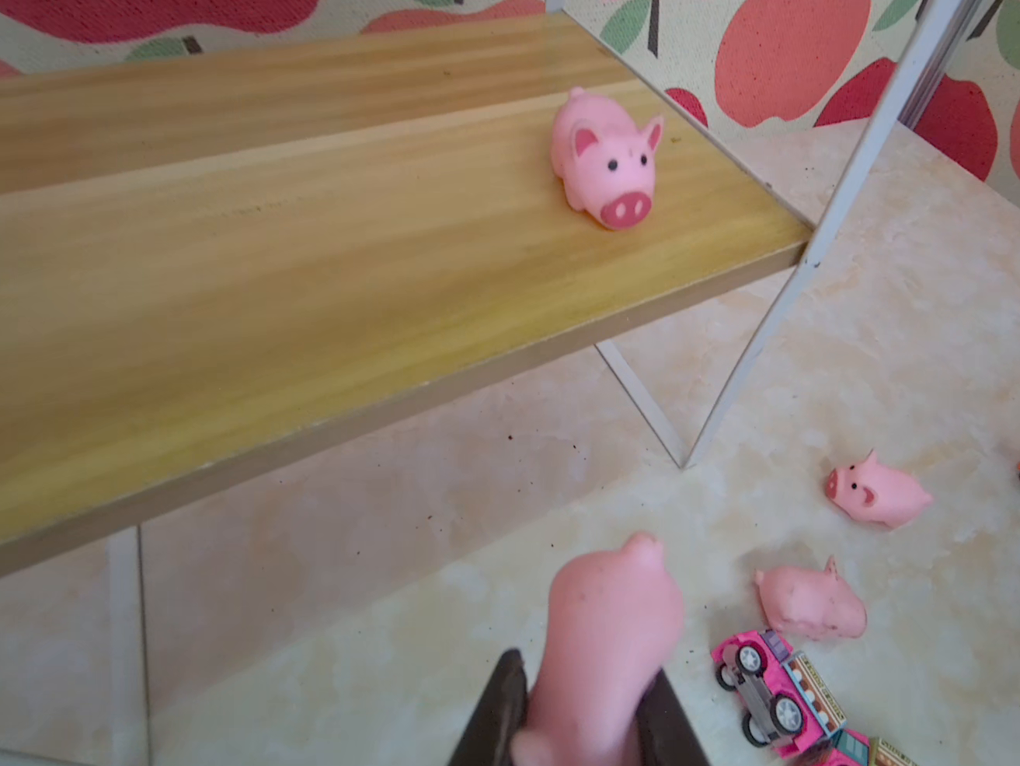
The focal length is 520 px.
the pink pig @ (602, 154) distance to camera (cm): 16.3
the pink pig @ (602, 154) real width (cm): 3.7
